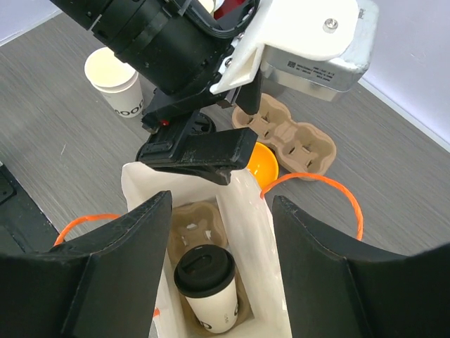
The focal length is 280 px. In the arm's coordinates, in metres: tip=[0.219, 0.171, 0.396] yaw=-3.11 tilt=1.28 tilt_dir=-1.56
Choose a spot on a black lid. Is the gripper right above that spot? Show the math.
Black lid: at (205, 269)
Spot straight below the gripper: (211, 253)
Error right in the image ≈ -0.008 m
Error up in the image ≈ -0.022 m
Image right, in the arm's axes = (cos(yaw), sin(yaw)) = (cos(-3.11), sin(-3.11)) = (-1.000, -0.032)
Image up, in the arm's axes = (-sin(yaw), cos(yaw)) = (0.032, -1.000)
Move = error right × image right + error up × image up = -0.008 × (-1.000, -0.032) + (-0.022) × (0.032, -1.000) = (0.007, 0.022) m
Target = tip + move = (0.219, 0.171) + (0.007, 0.022) = (0.226, 0.193) m
Distance to move = √(0.007² + 0.022²) = 0.023 m
Lined up (within 0.02 m)? 0.023 ≥ 0.02, so no
